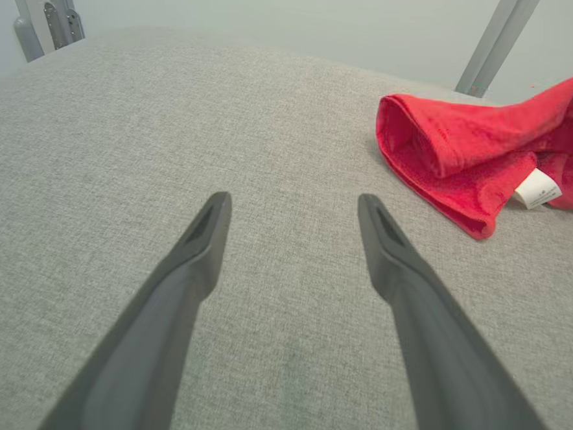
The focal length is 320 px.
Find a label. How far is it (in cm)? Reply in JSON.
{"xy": [537, 191], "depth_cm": 22.7}
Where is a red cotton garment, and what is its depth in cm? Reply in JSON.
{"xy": [462, 150], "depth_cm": 22.6}
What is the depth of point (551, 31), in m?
0.609
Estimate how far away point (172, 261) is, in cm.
7.6
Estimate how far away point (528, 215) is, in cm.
23.8
